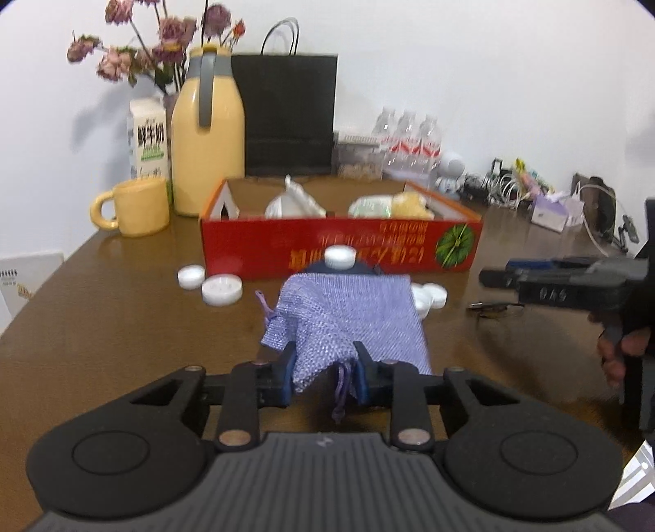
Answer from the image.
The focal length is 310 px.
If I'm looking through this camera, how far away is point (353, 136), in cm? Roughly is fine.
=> Point (353, 136) sits about 58 centimeters away.
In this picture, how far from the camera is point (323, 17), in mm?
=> It's about 560 millimeters away.
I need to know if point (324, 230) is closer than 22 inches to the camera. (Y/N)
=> Y
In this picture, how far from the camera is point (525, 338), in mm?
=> About 247 millimeters from the camera.
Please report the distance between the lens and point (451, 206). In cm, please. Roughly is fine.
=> Estimated at 40 centimeters.
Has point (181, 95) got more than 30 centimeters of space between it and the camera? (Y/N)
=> Y
